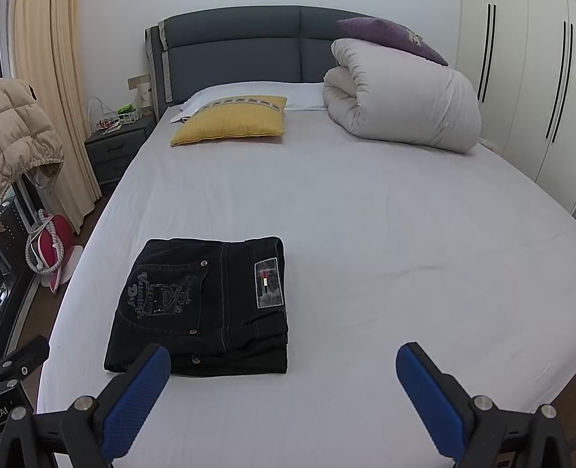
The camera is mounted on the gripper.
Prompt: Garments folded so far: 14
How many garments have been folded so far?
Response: So far, 14 garments have been folded.

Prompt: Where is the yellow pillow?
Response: The yellow pillow is on the bed, near the headboard.

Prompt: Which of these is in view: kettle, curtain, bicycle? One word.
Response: Curtain

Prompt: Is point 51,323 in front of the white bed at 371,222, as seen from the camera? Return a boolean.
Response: False

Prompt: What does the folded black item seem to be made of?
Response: Dark fabric, like denim.

